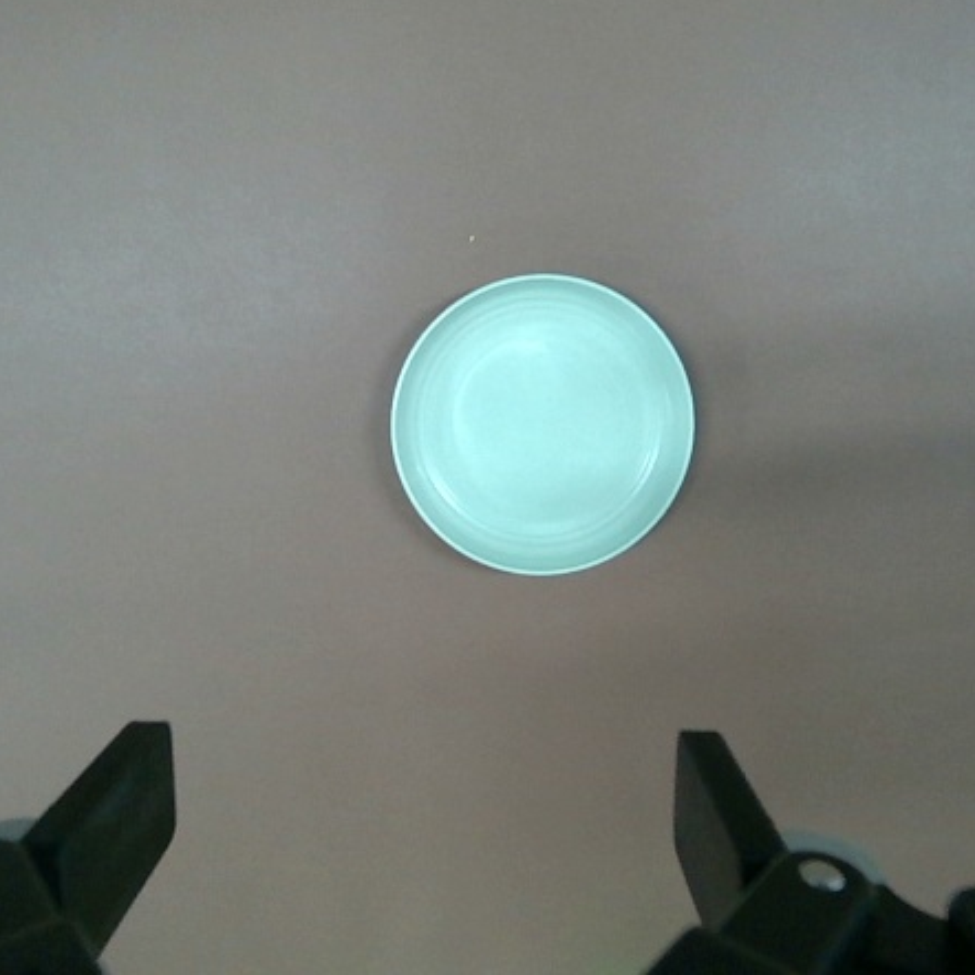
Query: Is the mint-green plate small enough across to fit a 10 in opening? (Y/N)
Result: Y
